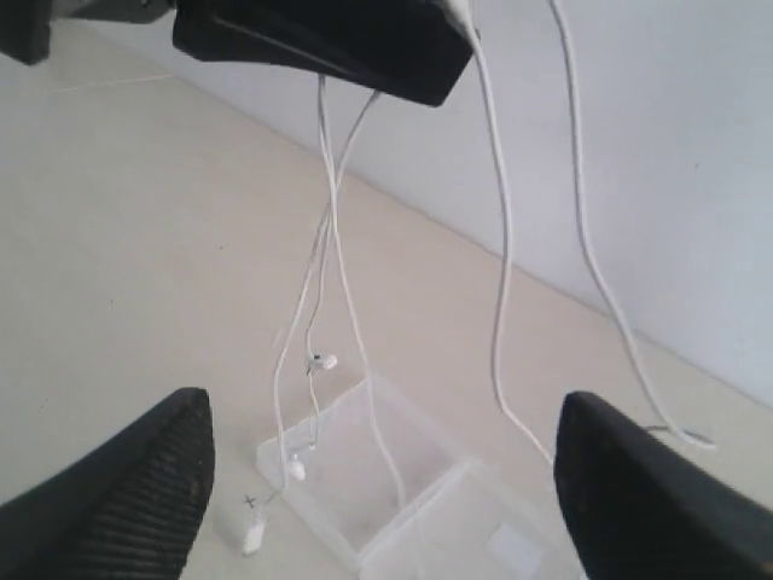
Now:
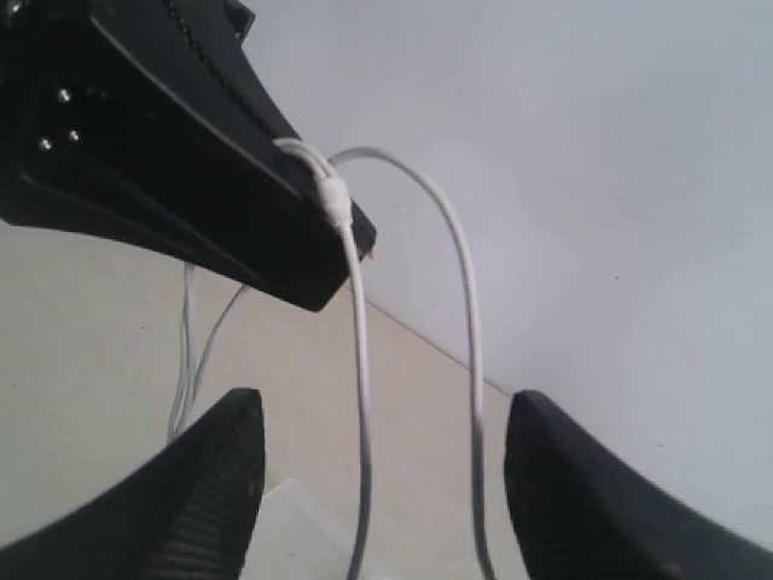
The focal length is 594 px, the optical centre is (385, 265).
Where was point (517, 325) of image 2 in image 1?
[588, 229]
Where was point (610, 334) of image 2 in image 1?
[688, 227]
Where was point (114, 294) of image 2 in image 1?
[189, 219]
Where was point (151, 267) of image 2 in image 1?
[220, 195]
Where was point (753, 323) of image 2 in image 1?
out of view
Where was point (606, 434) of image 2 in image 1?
[684, 331]
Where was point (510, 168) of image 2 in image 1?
[578, 62]
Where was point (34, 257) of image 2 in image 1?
[111, 190]
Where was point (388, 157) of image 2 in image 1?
hidden
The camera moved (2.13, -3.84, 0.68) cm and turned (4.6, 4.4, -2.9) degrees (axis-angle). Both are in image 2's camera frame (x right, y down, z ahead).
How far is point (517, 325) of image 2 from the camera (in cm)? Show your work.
Same point in image 1: (588, 229)
Lens distortion: small
Corrected for the turn = (588, 229) rotated by (-4.6, -4.4, 2.9) degrees = (538, 286)
Shift in y = 286 − 325 = -39 px
Pixels from centre = 286 − 265 = 21 px
Depth = (focal length × move down − pixels from centre × move ahead) / shift = (594 × (-3.84) − 21 × 0.68) / (-39) = (-2280.96 − 14.28) / (-39) = -2295.24 / (-39) = 58.9 cm
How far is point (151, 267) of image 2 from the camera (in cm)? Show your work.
Same point in image 1: (220, 195)
Lens distortion: small
Corrected for the turn = (220, 195) rotated by (-4.6, -4.4, 2.9) degrees = (174, 232)
Shift in y = 232 − 267 = -35 px
Pixels from centre = 232 − 265 = -33 px
Depth = (focal length × move down − pixels from centre × move ahead) / shift = (594 × (-3.84) − (-33) × 0.68) / (-35) = (-2280.96 − (-22.44)) / (-35) = -2258.52 / (-35) = 64.5 cm
